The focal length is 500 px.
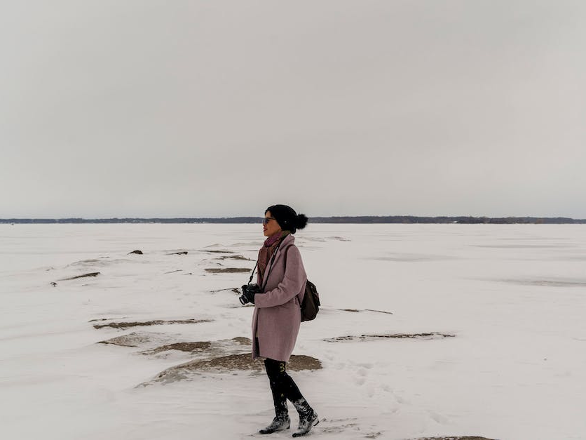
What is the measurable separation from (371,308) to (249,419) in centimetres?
805

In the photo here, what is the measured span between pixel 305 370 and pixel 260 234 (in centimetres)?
7139

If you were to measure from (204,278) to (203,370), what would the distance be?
11169 mm

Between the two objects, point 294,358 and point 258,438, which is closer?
point 258,438

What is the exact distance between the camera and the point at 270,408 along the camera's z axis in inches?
222

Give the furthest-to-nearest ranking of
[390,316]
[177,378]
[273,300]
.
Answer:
[390,316] > [177,378] > [273,300]

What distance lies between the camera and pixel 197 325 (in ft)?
34.4

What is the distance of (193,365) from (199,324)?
11.6 ft

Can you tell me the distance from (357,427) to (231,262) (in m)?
19.3

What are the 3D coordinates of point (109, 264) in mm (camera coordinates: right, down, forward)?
(-8069, 1981, 22224)

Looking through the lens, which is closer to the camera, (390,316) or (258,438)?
(258,438)

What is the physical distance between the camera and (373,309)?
506 inches

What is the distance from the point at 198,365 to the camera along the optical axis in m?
7.10

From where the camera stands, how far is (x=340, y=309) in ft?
40.7

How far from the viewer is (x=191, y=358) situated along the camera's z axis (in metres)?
7.89

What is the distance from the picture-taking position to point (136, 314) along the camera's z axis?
464 inches

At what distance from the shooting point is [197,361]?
7348mm

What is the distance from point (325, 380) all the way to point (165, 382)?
211 centimetres

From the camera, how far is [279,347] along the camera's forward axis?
4.48m

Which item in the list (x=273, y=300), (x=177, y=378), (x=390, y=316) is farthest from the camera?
(x=390, y=316)

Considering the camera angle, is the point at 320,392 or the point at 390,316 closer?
the point at 320,392

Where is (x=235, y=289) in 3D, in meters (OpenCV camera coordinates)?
(-1.74, 2.10, 15.11)

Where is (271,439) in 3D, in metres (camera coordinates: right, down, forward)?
(-0.20, 2.07, 4.71)
